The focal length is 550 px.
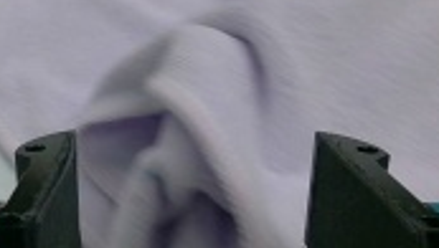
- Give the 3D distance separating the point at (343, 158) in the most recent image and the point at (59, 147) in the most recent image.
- 50mm
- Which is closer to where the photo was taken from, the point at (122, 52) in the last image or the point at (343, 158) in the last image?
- the point at (343, 158) in the last image
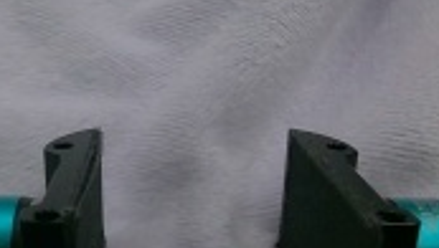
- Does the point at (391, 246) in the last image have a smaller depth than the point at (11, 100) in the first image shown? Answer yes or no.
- yes
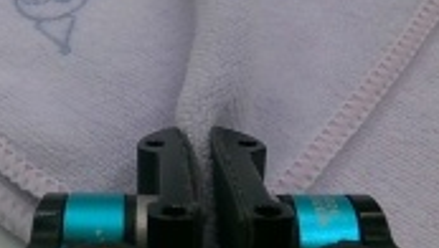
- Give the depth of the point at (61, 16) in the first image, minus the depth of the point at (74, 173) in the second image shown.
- 167mm
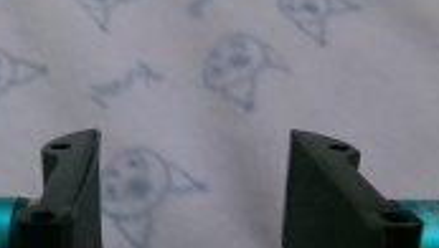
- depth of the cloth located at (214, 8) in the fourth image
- 207mm
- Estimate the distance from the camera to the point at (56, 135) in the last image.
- 159mm
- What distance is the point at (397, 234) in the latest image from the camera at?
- 74mm
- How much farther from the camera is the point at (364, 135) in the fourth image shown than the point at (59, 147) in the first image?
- 85mm
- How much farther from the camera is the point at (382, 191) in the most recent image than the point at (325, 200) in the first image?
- 64mm
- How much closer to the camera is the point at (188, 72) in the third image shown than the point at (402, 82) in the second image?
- 26mm
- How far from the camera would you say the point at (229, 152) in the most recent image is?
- 167mm
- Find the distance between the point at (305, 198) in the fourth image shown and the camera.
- 97mm
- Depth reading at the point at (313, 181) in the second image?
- 95mm
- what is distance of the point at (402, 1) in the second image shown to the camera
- 177mm
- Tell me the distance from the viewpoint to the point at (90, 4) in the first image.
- 259mm
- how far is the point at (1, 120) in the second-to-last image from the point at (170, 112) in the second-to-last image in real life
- 35mm
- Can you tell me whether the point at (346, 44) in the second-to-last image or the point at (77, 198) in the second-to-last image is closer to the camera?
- the point at (77, 198) in the second-to-last image
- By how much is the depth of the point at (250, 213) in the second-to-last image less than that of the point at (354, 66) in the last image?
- 123mm
